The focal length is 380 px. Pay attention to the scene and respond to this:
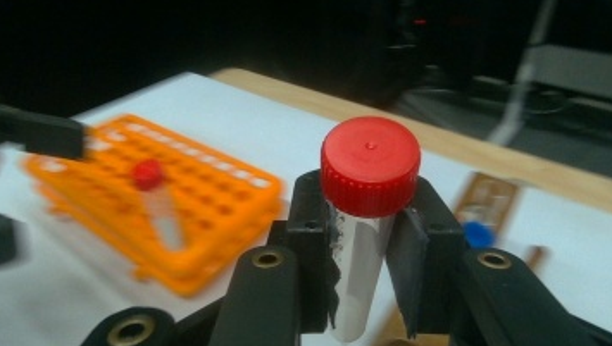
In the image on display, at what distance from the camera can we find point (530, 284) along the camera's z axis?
6.1 cm

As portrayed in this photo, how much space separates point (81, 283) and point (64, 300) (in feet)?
0.057

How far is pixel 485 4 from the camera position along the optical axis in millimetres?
1432

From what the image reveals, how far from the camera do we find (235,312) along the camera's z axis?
2.25 inches

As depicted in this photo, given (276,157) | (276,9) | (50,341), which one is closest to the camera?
(50,341)

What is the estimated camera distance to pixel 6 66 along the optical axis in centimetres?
93.9

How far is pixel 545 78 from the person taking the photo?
1484mm

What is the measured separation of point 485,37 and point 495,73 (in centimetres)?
59.2

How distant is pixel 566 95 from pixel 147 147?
83.35 inches

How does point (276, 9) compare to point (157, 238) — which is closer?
point (157, 238)

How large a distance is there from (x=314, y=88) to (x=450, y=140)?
1295 millimetres

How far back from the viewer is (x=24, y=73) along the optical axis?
3.204ft

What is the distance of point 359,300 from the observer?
0.099 meters

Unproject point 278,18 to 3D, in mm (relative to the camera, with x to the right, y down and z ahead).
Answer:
(-117, -673, 1645)

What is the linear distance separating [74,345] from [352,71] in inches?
59.56

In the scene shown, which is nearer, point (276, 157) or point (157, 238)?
point (157, 238)

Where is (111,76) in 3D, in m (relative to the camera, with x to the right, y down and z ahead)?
(-0.601, -0.298, 1.187)

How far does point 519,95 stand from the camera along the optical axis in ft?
5.044

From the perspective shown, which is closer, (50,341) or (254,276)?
(254,276)

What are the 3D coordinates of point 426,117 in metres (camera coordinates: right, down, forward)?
(0.580, -0.264, 1.779)

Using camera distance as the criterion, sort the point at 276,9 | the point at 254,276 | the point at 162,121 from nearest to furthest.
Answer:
the point at 254,276 < the point at 162,121 < the point at 276,9

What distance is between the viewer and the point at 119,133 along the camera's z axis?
420 mm

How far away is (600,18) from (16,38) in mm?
1980
